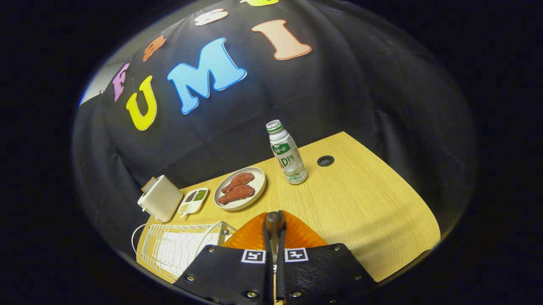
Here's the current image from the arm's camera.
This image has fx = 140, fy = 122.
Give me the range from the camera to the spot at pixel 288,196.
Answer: 33.8cm
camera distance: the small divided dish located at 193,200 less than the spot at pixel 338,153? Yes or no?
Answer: No
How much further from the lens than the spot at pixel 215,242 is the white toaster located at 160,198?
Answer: 16.2cm
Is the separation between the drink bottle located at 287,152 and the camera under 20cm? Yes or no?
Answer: No
